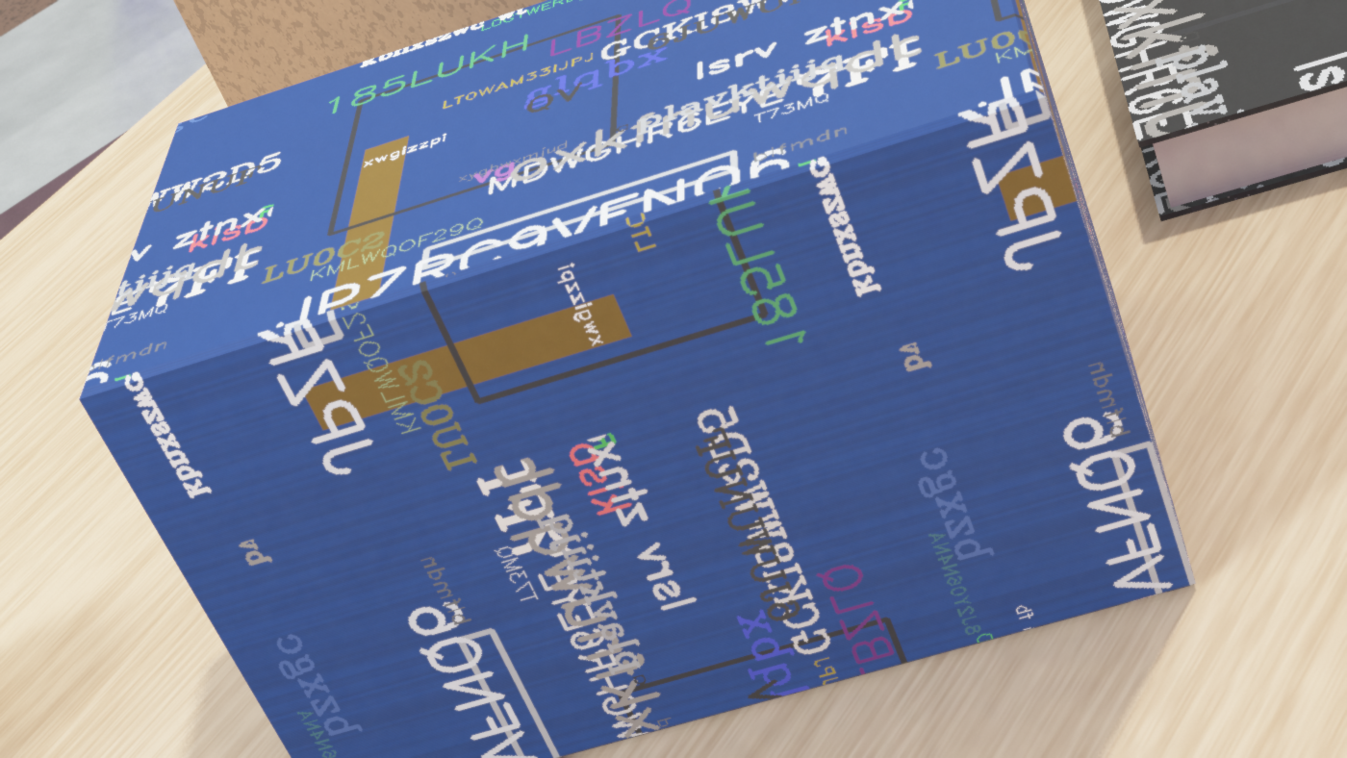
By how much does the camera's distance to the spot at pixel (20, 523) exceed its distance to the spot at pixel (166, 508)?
Depth difference is 123 millimetres.
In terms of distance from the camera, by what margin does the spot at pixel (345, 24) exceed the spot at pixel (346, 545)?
Depth difference is 107 millimetres.
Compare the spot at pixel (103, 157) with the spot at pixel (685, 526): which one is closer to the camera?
The spot at pixel (685, 526) is closest.
